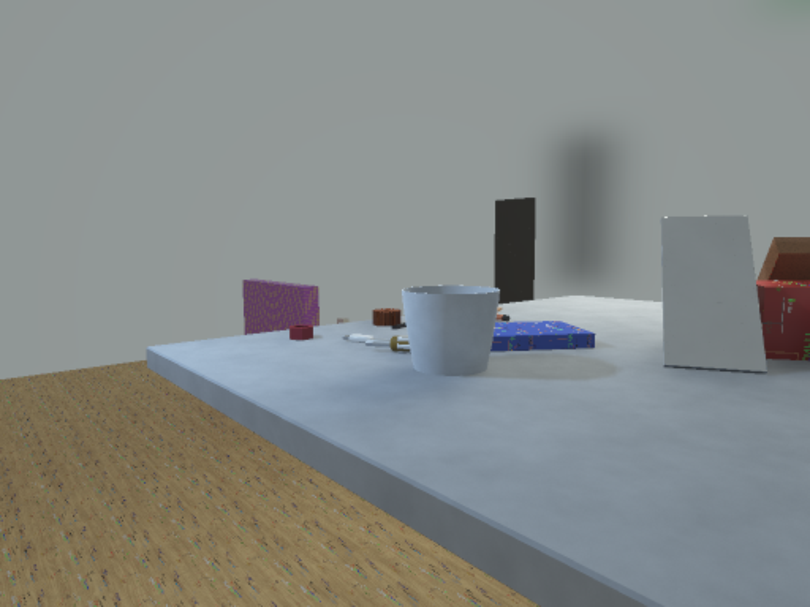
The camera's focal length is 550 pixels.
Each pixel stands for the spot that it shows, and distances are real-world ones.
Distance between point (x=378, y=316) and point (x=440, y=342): 13.6 inches
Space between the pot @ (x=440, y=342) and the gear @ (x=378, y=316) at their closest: 9.8 inches
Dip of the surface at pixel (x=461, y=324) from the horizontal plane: 82°
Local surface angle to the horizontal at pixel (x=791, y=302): 90°
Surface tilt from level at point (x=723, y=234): 50°
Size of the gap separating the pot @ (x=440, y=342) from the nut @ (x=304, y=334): 8.2 inches
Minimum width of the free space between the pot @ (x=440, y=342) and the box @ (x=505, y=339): 1.9 inches
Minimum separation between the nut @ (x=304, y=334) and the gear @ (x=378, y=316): 5.1 inches
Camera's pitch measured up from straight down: 83°
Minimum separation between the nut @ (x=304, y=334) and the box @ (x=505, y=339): 8.3 inches
